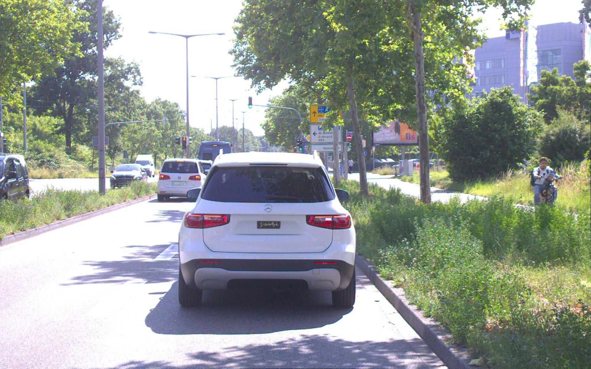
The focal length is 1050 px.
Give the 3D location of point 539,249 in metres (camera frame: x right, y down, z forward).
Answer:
(3.25, 0.90, 13.95)

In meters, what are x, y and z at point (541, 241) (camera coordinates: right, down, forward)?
(3.27, 0.79, 13.93)

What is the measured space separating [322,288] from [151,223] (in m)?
16.0

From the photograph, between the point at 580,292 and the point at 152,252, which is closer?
the point at 580,292

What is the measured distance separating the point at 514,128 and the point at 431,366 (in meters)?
46.6

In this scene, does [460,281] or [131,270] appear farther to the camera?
[131,270]

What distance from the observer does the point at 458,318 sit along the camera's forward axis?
28.9 ft

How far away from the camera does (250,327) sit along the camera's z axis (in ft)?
32.2

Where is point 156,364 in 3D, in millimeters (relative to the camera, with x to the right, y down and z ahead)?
(-1039, 1382, 7970)

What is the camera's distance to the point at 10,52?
5120 centimetres

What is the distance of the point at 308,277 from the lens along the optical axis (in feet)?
33.2

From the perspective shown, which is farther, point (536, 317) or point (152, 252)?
point (152, 252)

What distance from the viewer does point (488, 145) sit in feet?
180

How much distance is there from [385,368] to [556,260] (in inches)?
261

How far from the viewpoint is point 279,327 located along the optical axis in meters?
9.82

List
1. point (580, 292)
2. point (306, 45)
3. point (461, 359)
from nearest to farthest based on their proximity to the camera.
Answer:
point (461, 359) → point (580, 292) → point (306, 45)

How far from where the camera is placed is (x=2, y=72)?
53806mm

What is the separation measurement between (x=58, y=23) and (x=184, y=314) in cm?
4555

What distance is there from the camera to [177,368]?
25.6 ft

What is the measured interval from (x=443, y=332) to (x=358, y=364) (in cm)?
103

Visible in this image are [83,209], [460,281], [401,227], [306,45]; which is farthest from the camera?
[306,45]

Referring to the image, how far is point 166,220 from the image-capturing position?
2719cm

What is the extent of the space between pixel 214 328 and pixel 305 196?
1.59 m
